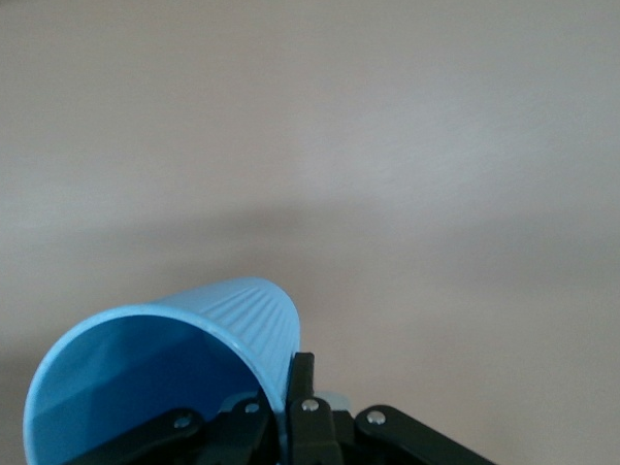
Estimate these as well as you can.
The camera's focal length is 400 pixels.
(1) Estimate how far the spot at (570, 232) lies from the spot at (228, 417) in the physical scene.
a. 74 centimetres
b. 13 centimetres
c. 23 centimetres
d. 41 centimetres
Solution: d
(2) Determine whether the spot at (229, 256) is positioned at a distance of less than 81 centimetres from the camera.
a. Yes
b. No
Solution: a
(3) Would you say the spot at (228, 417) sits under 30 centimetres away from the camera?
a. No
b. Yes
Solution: b
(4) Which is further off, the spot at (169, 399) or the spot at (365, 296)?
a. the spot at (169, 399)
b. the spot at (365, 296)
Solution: b
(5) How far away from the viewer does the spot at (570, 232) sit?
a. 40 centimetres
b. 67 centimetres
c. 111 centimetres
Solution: a
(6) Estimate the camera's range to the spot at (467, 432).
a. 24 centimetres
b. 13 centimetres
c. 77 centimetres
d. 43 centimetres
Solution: d
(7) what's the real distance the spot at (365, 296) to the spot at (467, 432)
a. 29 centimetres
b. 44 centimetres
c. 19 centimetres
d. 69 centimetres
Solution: c
